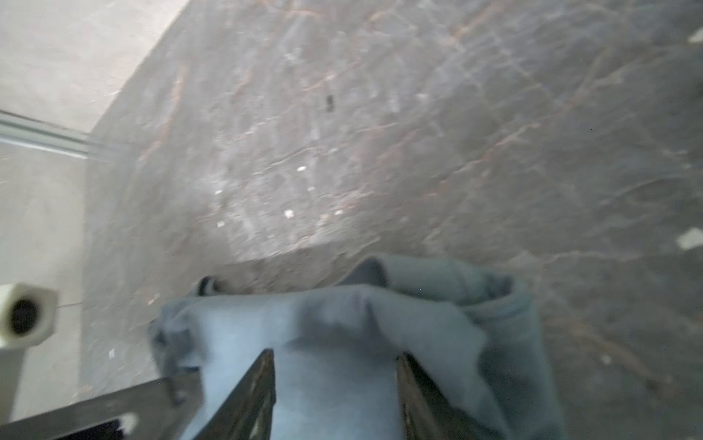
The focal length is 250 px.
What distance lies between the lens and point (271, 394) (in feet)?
0.287

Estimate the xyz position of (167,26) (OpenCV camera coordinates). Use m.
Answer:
(-0.183, -0.195, 0.266)

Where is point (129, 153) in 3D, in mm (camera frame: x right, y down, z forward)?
(-259, -78, 306)

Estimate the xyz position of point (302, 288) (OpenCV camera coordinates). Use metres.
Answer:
(-0.020, 0.037, 0.141)

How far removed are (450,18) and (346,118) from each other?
2.35 inches

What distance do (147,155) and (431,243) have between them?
312 mm

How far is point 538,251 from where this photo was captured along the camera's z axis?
0.280 ft

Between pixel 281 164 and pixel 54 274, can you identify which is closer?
pixel 281 164

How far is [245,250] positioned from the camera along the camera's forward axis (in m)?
0.171

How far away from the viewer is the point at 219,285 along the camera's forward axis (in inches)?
7.33

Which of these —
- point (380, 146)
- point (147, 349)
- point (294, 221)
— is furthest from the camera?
point (147, 349)

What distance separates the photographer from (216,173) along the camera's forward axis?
19.7 centimetres

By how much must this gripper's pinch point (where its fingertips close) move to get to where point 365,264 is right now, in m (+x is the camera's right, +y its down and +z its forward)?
(0.014, -0.031, 0.019)

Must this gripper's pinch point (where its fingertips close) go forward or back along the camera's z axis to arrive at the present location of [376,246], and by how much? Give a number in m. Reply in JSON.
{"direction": "forward", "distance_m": 0.024}

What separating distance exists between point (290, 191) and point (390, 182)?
6.4cm

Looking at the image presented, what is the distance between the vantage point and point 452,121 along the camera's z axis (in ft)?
0.338

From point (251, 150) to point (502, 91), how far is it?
0.147 metres

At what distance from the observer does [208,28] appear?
0.711ft

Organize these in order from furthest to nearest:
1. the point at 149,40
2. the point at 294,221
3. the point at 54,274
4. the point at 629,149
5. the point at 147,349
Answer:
the point at 54,274, the point at 149,40, the point at 147,349, the point at 294,221, the point at 629,149

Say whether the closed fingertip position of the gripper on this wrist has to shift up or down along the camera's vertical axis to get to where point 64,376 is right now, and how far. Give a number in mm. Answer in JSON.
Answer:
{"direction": "down", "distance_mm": 196}

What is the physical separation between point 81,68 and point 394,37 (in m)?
0.409

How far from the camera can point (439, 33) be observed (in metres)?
0.108

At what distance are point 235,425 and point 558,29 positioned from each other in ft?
0.499

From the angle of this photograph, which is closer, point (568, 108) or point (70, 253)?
point (568, 108)

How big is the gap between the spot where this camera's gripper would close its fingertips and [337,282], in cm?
4.0

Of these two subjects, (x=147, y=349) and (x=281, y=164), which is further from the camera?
(x=147, y=349)

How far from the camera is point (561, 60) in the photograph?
8.5cm
